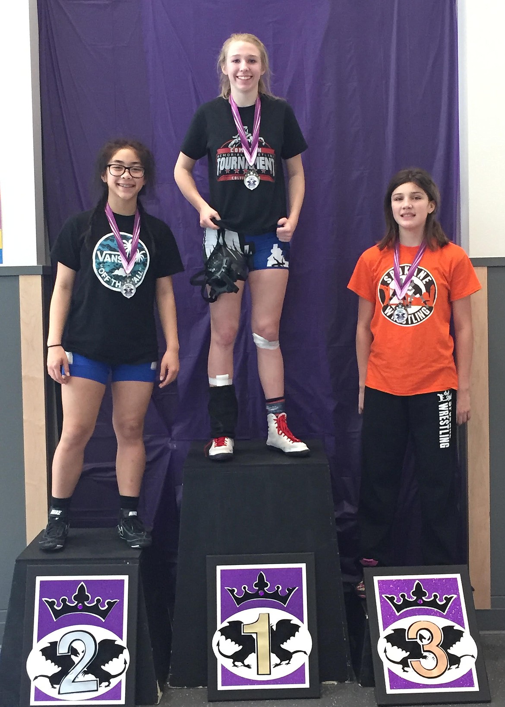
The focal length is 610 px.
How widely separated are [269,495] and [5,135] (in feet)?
5.54

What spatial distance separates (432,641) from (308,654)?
39 cm

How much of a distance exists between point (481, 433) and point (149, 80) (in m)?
1.93

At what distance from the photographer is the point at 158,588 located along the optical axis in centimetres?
220

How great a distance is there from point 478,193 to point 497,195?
72mm

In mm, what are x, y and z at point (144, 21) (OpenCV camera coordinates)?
(-431, -1329, 2451)

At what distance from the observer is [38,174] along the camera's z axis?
7.94ft

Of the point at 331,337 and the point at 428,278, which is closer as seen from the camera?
the point at 428,278

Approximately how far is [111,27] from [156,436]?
65.6 inches

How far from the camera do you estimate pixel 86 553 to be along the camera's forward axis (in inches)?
78.7

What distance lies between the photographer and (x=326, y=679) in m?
1.95

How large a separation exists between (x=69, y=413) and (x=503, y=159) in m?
1.86

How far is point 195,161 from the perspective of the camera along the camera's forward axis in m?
2.27

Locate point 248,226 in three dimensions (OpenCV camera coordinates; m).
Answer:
(-0.01, -0.45, 2.15)

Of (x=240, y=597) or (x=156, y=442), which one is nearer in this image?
(x=240, y=597)

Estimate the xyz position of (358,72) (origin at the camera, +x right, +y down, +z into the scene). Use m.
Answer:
(0.42, -1.13, 2.46)

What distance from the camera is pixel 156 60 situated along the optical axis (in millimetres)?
2455

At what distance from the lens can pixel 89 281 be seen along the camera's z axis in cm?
204

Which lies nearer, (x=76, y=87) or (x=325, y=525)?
(x=325, y=525)

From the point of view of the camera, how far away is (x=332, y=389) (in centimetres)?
256

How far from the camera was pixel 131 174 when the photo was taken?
206 centimetres
